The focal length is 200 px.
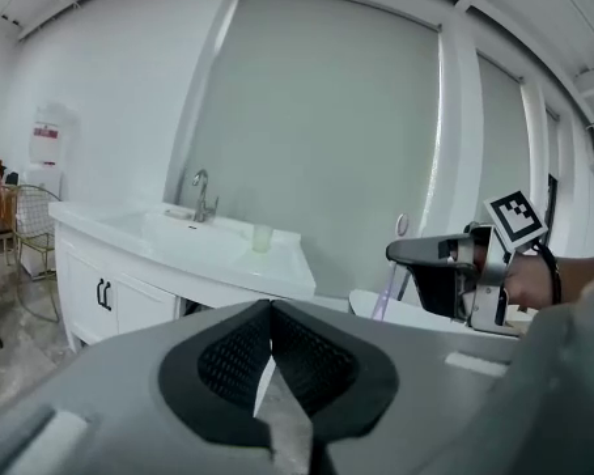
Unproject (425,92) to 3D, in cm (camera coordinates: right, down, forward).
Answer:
(90.7, -92.8, 101.2)

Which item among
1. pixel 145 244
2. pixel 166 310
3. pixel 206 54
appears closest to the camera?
pixel 145 244

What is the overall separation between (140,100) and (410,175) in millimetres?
1720

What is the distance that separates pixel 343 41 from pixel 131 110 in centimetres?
143.8

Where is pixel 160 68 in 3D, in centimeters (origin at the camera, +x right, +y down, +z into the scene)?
(-79.6, -99.0, 74.0)

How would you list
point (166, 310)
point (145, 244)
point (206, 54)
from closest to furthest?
point (145, 244) < point (166, 310) < point (206, 54)

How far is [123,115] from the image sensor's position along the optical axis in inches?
31.02

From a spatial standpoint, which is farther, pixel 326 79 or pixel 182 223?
pixel 326 79

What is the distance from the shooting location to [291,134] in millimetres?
1022

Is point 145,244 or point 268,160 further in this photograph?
point 268,160

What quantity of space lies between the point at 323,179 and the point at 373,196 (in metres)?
0.315

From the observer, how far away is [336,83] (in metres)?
0.974

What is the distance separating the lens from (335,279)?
3.979 ft

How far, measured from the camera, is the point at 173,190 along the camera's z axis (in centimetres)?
98.2

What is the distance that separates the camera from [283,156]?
104.6cm

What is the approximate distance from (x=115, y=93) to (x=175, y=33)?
566 mm

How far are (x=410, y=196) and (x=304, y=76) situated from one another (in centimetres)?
98.1

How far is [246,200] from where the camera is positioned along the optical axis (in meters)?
1.082

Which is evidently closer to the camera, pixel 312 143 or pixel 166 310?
pixel 166 310

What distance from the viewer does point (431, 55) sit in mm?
952

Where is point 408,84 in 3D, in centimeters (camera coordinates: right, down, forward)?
(77.5, -96.5, 99.6)

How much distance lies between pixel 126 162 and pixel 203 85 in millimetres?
675

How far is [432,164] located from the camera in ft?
3.649
